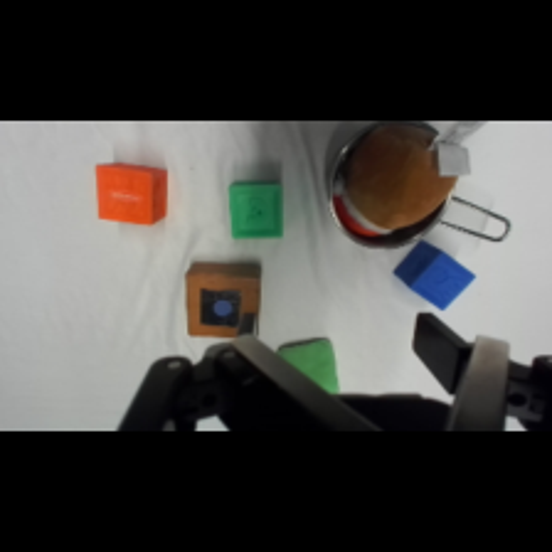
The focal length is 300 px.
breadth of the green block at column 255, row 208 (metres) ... 0.053
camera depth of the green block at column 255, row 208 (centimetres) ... 32.2
